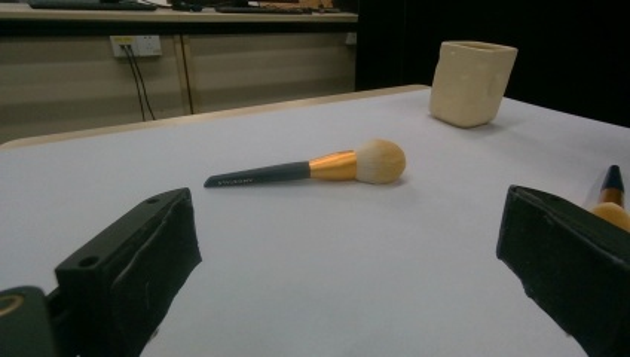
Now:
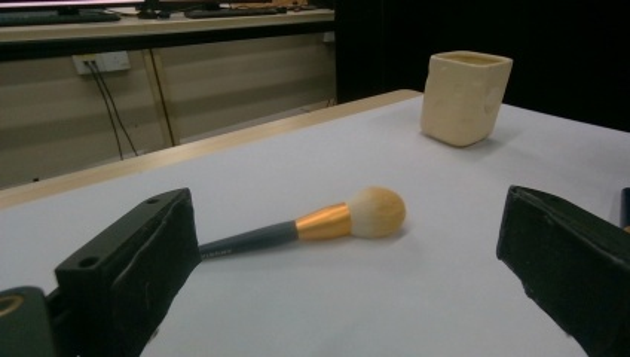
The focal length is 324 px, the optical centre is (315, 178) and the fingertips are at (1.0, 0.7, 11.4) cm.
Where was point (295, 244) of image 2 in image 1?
[306, 181]
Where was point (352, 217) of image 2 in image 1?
[358, 162]
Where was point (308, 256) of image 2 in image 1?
[316, 192]
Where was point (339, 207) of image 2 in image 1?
[347, 153]
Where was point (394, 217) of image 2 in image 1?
[395, 165]
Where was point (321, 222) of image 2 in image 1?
[331, 164]
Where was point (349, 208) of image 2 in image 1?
[356, 154]
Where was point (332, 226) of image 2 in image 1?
[339, 169]
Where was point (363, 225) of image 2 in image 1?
[366, 169]
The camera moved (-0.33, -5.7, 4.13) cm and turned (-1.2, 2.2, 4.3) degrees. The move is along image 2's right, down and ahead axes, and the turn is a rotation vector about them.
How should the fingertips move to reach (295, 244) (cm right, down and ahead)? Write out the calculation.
Same point in image 1: (306, 181)
Lens distortion: small
Without the rotation = (306, 181) rotated by (1.2, -2.2, -4.3) degrees = (294, 175)
Parallax in y = 175 - 244 = -69 px
Pixels from centre = 175 - 178 = -3 px
Depth = (focal length × move down - pixels from centre × move ahead) / parallax = (324 × (-5.7) - (-3) × 4.13) / (-69) = (-1846.8 - (-12.39)) / (-69) = -1834.41 / (-69) = 26.6 cm
Right of the camera = (x - centre x) × depth / focal length = (295 - 315) × 26.6 / 324 = -1.6 cm
Down from the camera = (y - centre y) × depth / focal length = (244 - 178) × 26.6 / 324 = 5.4 cm
Offset = (right, down, depth) - fingertips = (-1.6, 5.4, 26.6) - (1.0, 0.7, 11.4) = (-2.6, 4.7, 15.2) cm
Would the fingertips close on that exact spot? no
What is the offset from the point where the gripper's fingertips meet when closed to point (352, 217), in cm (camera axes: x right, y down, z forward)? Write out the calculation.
Same point in image 1: (358, 162)
Lens distortion: small
Without the rotation = (358, 162) rotated by (1.2, -2.2, -4.3) degrees = (344, 153)
Parallax in y = 153 - 217 = -64 px
Pixels from centre = 153 - 178 = -25 px
Depth = (focal length × move down - pixels from centre × move ahead) / parallax = (324 × (-5.7) - (-25) × 4.13) / (-64) = (-1846.8 - (-103.25)) / (-64) = -1743.55 / (-64) = 27.2 cm
Right of the camera = (x - centre x) × depth / focal length = (352 - 315) × 27.2 / 324 = 3.1 cm
Down from the camera = (y - centre y) × depth / focal length = (217 - 178) × 27.2 / 324 = 3.3 cm
Offset = (right, down, depth) - fingertips = (3.1, 3.3, 27.2) - (1.0, 0.7, 11.4) = (2.1, 2.6, 15.8) cm
Would the fingertips close on that exact spot? no
